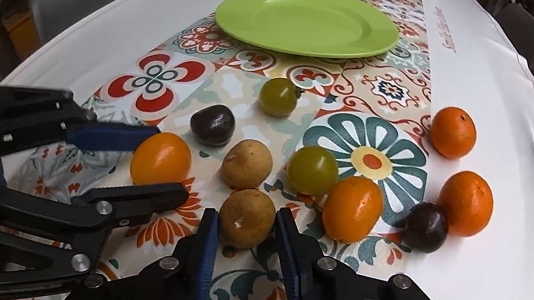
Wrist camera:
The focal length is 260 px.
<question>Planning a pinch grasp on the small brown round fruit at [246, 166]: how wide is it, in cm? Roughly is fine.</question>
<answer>about 3 cm</answer>
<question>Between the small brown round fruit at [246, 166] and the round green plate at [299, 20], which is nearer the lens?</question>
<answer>the small brown round fruit</answer>
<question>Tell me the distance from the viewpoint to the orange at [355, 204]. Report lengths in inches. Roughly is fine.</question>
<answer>about 4 in</answer>
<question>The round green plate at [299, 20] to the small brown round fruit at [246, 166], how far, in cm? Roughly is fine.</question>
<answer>about 23 cm</answer>
